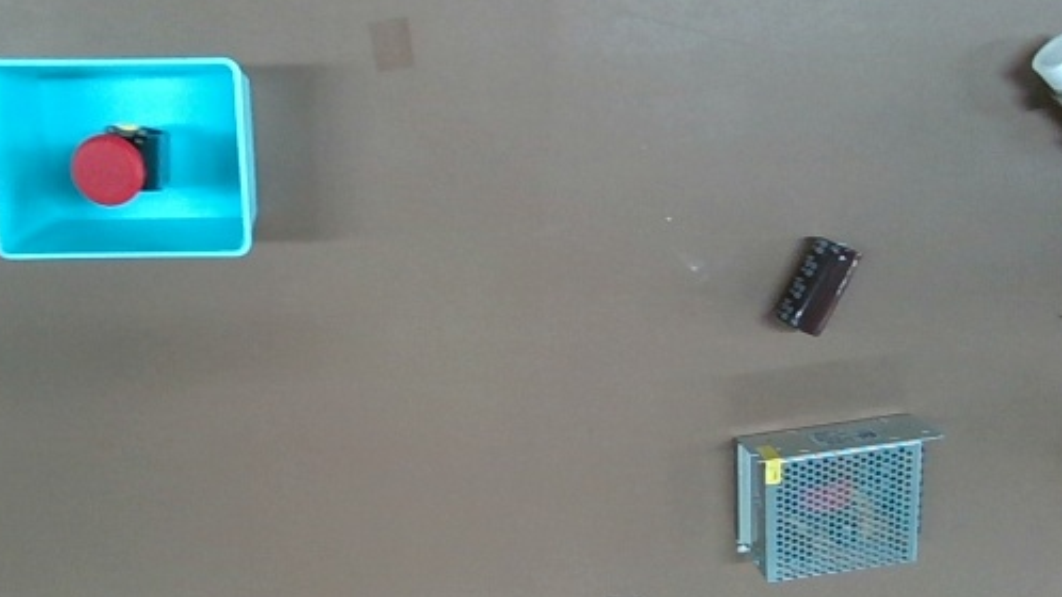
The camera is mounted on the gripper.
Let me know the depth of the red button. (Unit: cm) 44.3 centimeters
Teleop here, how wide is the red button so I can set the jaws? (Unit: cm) 3.8 centimeters
